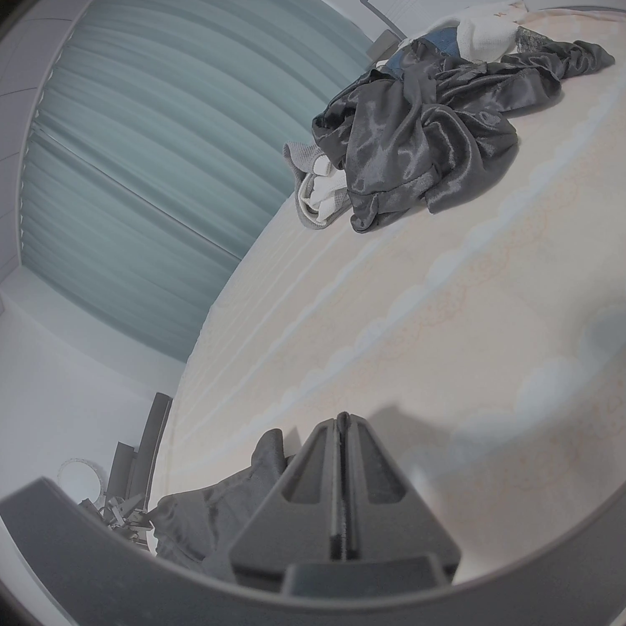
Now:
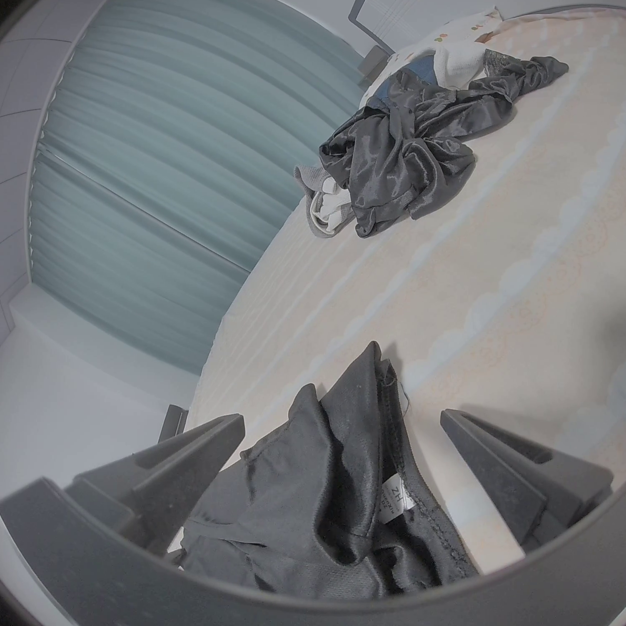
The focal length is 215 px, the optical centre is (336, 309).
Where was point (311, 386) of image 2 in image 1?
[277, 434]
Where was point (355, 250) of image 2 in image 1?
[349, 249]
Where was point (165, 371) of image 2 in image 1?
[153, 358]
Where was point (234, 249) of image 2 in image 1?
[226, 236]
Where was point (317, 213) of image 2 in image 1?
[307, 199]
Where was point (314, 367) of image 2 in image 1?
[286, 403]
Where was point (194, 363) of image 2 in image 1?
[182, 351]
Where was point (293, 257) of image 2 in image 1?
[280, 250]
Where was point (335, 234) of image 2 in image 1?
[327, 225]
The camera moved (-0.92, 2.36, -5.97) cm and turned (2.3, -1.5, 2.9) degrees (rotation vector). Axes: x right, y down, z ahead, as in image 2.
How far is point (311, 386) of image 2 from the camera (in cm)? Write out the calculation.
Same point in image 1: (277, 434)
Lens distortion: too large to triangulate
Depth ≈ 18.9 cm
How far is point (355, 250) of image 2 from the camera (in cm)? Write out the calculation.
Same point in image 1: (349, 249)
Lens distortion: small
With the camera's turn undone = (349, 249) rotated by (-2.3, 1.5, -2.9) degrees = (352, 257)
Shift in y = 257 - 250 = 7 px, too small to triangulate
Depth ≈ 26.9 cm
